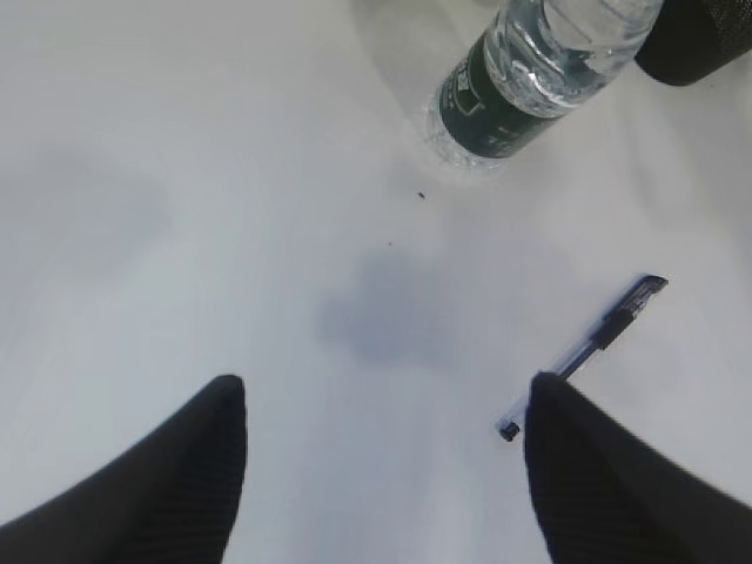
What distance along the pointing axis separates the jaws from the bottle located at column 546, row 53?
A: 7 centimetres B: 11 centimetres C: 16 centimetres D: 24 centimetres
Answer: C: 16 centimetres
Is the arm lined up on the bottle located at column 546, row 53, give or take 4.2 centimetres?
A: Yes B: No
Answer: B: No
